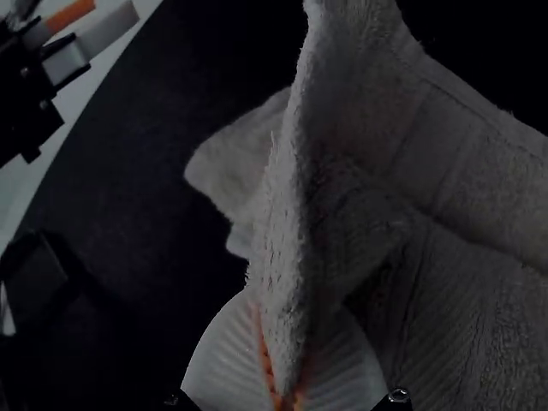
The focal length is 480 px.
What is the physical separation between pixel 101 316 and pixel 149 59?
0.240 m

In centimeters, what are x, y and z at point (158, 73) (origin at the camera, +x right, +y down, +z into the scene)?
(-10.9, -12.6, 39.5)

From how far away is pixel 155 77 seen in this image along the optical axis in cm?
39.7

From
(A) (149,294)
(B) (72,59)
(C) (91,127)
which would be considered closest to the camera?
(B) (72,59)

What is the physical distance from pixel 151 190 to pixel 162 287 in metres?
0.079

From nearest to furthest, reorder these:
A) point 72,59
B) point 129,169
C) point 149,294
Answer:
point 72,59
point 149,294
point 129,169

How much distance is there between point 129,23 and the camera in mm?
194

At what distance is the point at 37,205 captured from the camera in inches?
18.45

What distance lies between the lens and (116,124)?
40.9cm

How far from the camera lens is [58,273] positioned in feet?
1.297

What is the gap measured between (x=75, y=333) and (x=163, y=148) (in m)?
0.173

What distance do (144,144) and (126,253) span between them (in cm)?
9.2

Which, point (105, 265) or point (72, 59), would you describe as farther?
point (105, 265)

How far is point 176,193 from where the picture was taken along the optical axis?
326 millimetres

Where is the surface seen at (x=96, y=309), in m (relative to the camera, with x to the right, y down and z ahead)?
(-0.147, 0.076, 0.345)

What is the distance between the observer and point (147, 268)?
0.321m

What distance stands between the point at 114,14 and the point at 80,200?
26.1 centimetres

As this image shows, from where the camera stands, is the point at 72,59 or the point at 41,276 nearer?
the point at 72,59

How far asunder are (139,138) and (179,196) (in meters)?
0.089

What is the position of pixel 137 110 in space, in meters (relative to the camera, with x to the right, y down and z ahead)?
(-0.127, -0.093, 0.396)

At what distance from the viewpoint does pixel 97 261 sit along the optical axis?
1.187 ft

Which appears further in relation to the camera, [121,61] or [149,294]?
[121,61]

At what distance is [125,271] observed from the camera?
13.21 inches
